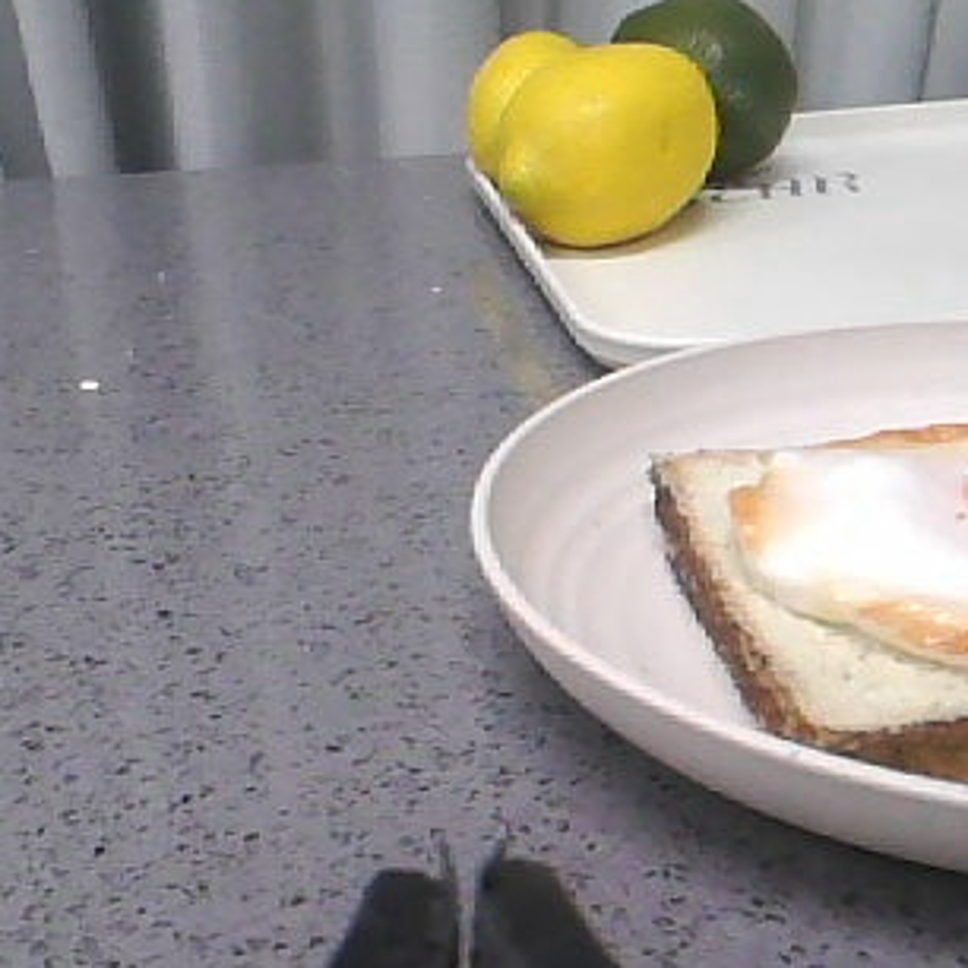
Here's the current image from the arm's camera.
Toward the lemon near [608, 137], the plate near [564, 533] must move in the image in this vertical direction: up.
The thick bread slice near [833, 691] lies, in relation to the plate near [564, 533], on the right side of it in the image.
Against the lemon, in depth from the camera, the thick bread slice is closer.
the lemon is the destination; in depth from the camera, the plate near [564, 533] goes farther
